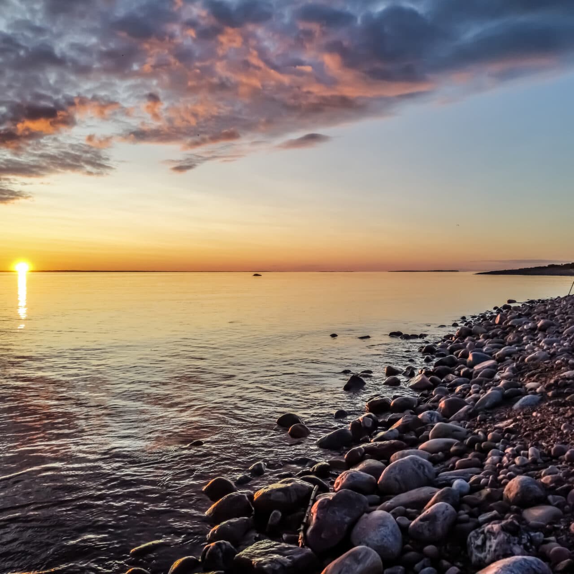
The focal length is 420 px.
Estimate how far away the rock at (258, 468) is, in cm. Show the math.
Endpoints: (248, 469), (266, 469)
True size: about 29.1 cm
Apparent size = 266 - 248 = 18 px
Depth = focal length * true size / apparent size = 420 * 29.1 / 18 = 679.0 cm
